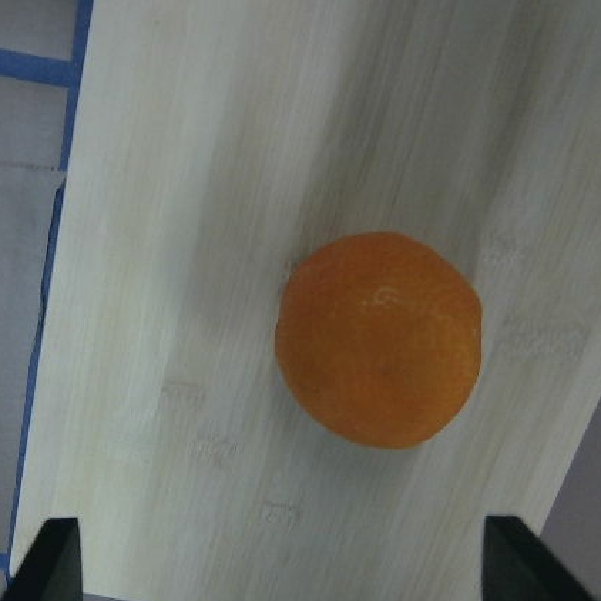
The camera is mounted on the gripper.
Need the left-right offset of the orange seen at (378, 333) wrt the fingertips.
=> Right by 3.4 centimeters.
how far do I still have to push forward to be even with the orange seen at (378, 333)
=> 4.2 centimeters.
